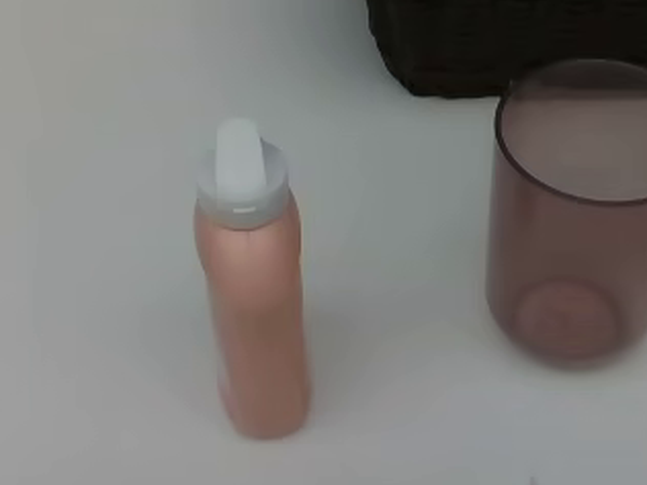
Input: Report the depth value at the surface at (103, 279).
Output: 49.3 centimetres
Input: Between the surface at (103, 279) and the surface at (435, 273), how far is it?
Output: 13.0 centimetres
Input: 100 centimetres — is the surface at (220, 97) closer than that to the camera?
Output: Yep
Input: What's the depth to the surface at (619, 244)?
Output: 39.3 centimetres
Input: How far does the camera sit from the surface at (404, 375)?
Output: 45.9 centimetres
Input: What is the direct line distance between the surface at (105, 408) and the surface at (404, 375)?
Output: 10.9 centimetres
Input: Checking: how far is the surface at (435, 273) from my camera right now?
Output: 49.0 centimetres
